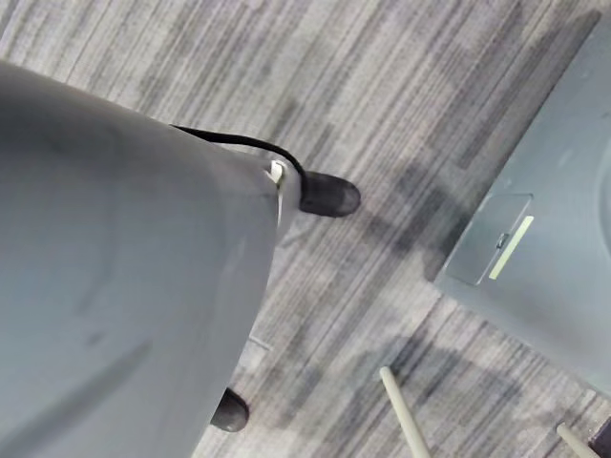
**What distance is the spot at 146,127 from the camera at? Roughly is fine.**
11 centimeters

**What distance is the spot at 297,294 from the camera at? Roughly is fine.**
55 centimeters

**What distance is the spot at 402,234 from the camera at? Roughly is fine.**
54 centimeters

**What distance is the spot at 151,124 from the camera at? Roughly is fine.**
13 centimeters

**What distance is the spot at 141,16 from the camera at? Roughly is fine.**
54 centimeters

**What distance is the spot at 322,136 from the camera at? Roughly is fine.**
53 centimeters

